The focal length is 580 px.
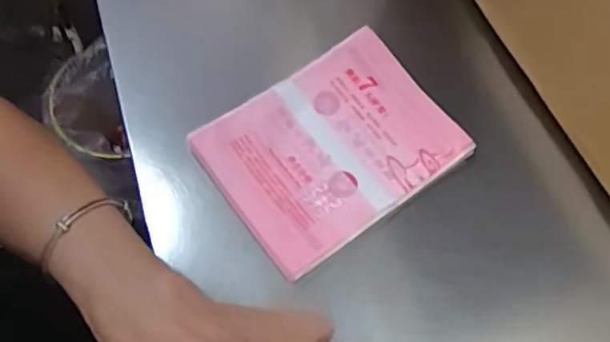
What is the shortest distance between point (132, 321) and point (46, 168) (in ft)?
0.393

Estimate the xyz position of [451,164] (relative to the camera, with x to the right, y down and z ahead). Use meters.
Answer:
(0.104, -0.005, 0.413)

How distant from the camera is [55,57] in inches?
45.08

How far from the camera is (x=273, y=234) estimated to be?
381 mm

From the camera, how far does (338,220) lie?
0.390 m

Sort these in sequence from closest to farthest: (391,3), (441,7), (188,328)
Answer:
1. (188,328)
2. (441,7)
3. (391,3)

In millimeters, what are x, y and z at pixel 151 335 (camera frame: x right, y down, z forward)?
(-78, 83, 295)

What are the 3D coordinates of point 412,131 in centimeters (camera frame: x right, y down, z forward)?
(7.8, -2.9, 42.3)

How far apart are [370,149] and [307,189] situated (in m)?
0.056

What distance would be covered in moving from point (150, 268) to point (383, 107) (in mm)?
210

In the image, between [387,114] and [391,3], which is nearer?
[387,114]

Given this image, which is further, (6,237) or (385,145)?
(385,145)

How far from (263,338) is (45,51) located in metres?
1.018

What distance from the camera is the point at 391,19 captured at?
623 millimetres

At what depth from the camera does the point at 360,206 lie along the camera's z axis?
395mm

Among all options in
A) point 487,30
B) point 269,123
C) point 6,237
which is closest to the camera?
point 6,237

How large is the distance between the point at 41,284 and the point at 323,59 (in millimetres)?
308

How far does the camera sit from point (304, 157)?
0.408 m

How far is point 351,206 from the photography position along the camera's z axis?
1.297 feet

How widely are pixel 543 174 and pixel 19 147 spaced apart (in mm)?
482

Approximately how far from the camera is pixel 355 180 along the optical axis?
1.323 feet

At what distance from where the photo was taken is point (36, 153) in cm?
36.2
